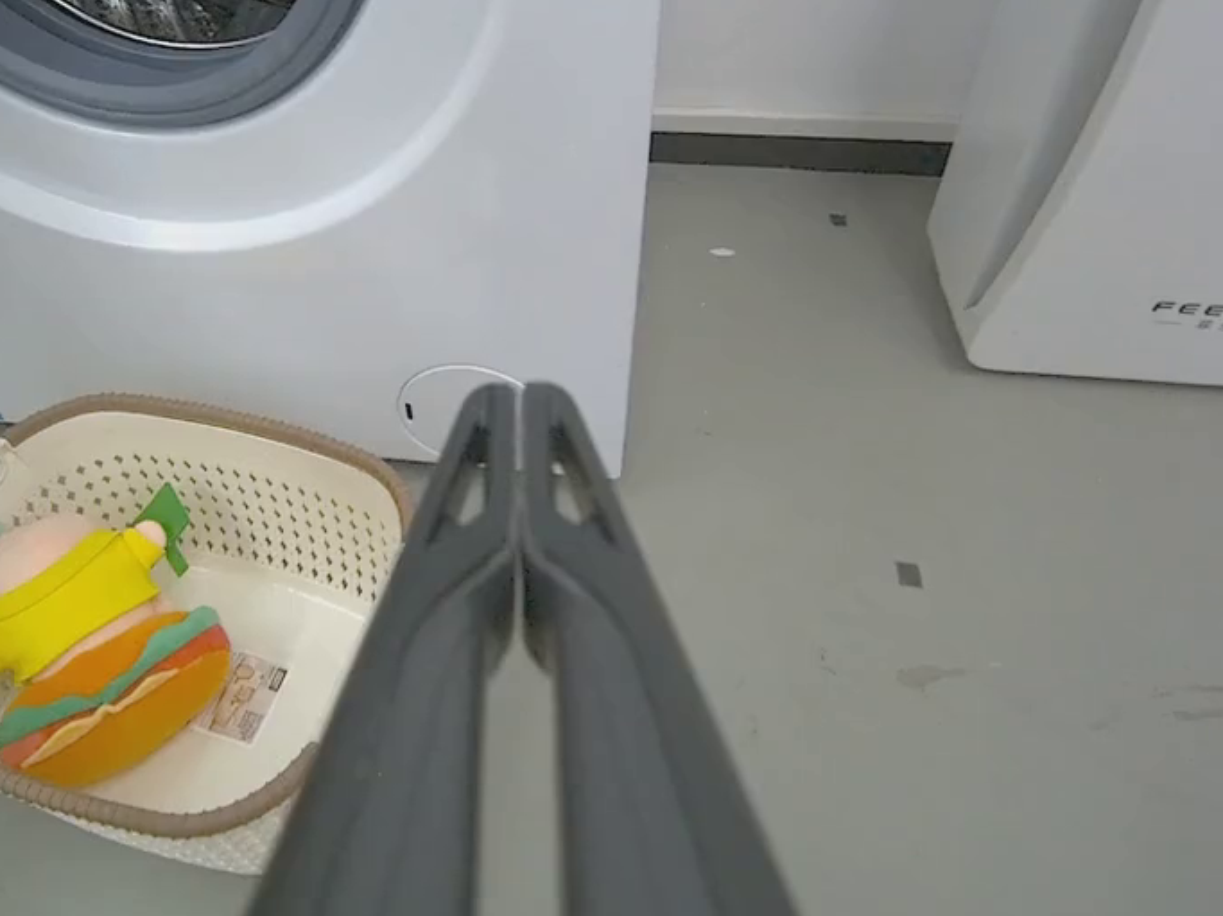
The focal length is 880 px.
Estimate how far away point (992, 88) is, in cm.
74.0
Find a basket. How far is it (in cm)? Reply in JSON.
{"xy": [294, 499], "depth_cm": 60.5}
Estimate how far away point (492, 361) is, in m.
0.608
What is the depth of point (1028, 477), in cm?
70.2
